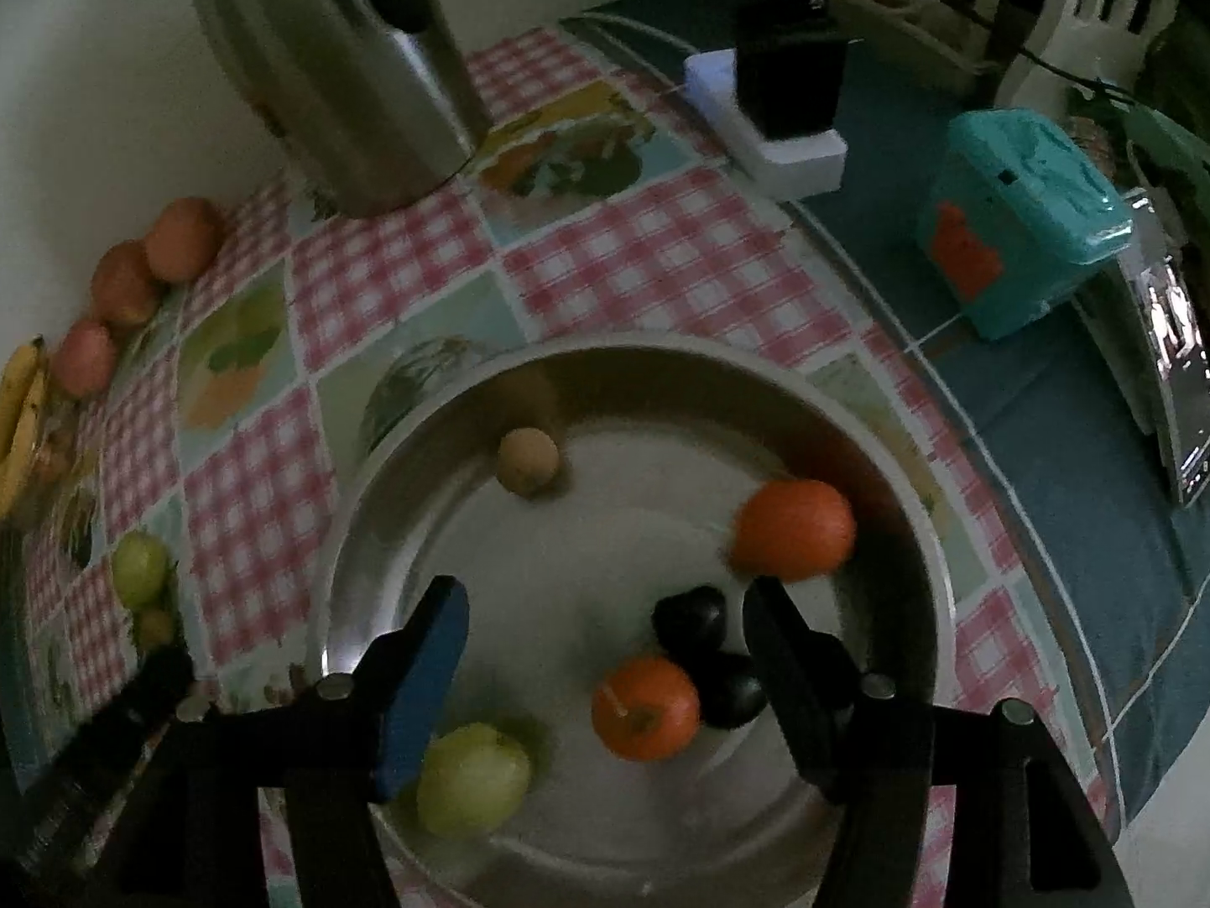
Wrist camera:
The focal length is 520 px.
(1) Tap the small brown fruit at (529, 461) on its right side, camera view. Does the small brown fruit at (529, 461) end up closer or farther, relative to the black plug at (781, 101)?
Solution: farther
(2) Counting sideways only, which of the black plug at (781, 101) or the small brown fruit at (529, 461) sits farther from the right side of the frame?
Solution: the small brown fruit
